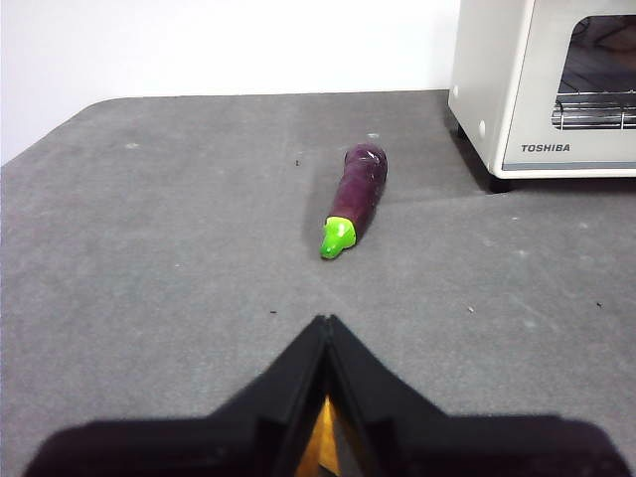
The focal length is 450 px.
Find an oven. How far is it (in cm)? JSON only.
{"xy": [542, 85], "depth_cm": 36.3}
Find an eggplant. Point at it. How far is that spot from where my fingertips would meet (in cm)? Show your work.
Where the fingertips would meet: at (328, 347), depth ≈ 12.3 cm
Eggplant: at (356, 197), depth ≈ 38.1 cm
Forward = object depth - fingertip depth = 38.1 - 12.3 = 25.8 cm
Right of the fingertips ≈ 2.5 cm
Down from the fingertips ≈ -6.5 cm
Distance = √(forward² + right² + down²) = √(25.8² + 2.5² + (-6.5)²) = 26.7 cm
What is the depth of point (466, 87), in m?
0.497
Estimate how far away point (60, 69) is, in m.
0.729
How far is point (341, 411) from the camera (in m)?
0.098
